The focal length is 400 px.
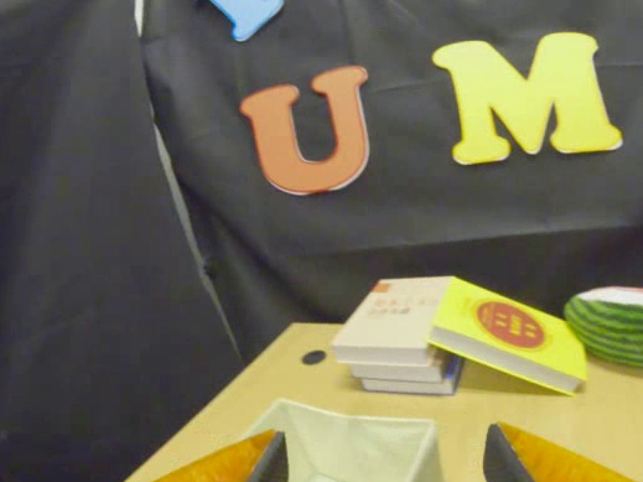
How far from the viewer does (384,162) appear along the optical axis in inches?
32.64

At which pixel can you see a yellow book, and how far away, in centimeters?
(511, 333), 53.9 centimeters

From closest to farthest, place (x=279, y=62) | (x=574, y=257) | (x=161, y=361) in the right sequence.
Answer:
(x=574, y=257), (x=279, y=62), (x=161, y=361)

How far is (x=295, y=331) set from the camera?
1.040m

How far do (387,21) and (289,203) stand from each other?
1.757ft

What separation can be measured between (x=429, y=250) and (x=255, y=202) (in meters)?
0.442

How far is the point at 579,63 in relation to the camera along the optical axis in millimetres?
585

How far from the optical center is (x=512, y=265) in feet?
2.547

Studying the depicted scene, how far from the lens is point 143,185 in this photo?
3.185 feet

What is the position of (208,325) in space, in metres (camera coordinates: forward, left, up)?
(1.114, 0.336, -0.274)

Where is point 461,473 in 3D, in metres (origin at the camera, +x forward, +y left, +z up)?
(0.403, -0.169, -0.342)

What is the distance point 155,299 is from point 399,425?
2.790 feet

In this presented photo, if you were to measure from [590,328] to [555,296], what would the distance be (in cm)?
22.7

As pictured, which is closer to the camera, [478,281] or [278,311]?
[478,281]

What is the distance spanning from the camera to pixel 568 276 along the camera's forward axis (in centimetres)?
73.0

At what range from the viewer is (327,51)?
0.793 m

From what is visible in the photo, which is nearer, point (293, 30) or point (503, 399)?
point (503, 399)

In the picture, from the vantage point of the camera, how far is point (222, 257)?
1093 millimetres
